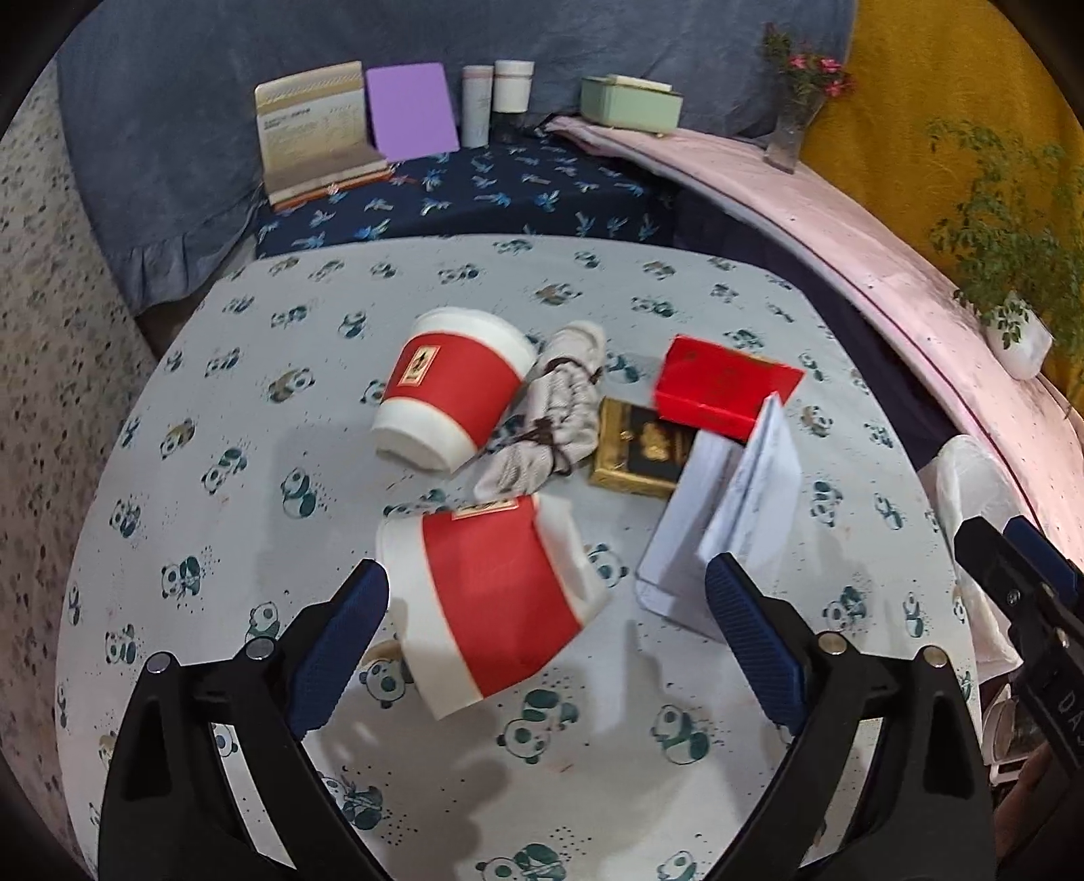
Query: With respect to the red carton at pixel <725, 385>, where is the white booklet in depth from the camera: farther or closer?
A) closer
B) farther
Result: A)
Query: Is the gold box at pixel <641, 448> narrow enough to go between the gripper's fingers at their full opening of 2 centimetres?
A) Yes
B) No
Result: B)
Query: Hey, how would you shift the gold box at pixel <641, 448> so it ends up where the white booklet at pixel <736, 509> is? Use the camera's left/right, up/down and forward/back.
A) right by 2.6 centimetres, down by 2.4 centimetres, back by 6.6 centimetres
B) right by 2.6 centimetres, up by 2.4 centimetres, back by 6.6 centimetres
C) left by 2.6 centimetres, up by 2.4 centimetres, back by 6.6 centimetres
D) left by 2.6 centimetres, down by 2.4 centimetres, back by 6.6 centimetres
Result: A)
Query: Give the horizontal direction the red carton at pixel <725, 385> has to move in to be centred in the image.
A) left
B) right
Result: A)
